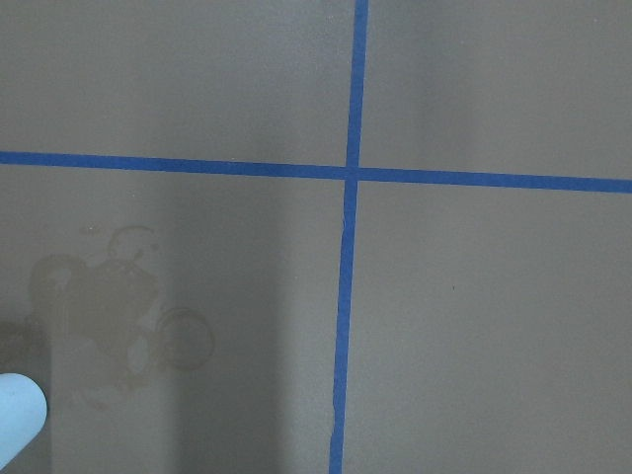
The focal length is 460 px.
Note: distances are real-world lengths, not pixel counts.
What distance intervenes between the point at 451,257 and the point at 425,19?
0.182m

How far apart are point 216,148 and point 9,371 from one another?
0.810 ft

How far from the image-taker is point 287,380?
358 mm

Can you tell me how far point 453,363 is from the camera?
0.352 metres

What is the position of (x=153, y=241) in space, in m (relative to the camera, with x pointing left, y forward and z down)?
(0.128, 0.359, 0.005)

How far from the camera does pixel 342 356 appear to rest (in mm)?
355

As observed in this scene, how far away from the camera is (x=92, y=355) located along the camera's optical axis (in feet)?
1.192

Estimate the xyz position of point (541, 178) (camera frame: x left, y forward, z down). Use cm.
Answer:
(-17.1, 34.5, -4.3)

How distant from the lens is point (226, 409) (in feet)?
1.182

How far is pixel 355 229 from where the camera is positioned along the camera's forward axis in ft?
1.156

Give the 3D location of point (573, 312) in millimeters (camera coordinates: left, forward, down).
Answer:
(-196, 348, 59)

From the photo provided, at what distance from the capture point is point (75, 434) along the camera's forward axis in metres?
0.366

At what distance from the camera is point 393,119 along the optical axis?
13.73 inches

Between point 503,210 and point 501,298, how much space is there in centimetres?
6.7

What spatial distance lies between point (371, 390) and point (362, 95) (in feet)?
0.750

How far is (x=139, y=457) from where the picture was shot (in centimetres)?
36.4

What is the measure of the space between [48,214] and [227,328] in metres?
0.169

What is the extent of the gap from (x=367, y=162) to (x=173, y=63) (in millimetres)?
170
